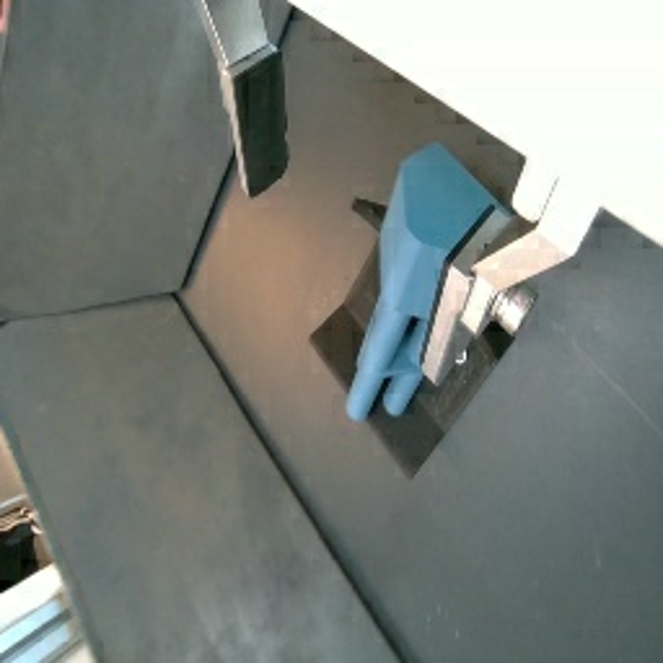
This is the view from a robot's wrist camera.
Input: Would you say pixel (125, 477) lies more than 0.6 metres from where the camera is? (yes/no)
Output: No.
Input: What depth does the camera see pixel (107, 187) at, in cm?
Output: 42.0
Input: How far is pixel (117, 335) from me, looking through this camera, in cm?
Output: 46.9
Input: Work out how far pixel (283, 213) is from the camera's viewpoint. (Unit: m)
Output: 0.395
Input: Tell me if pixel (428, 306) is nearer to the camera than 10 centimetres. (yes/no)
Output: No.
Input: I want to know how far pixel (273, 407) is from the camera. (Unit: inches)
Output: 16.7
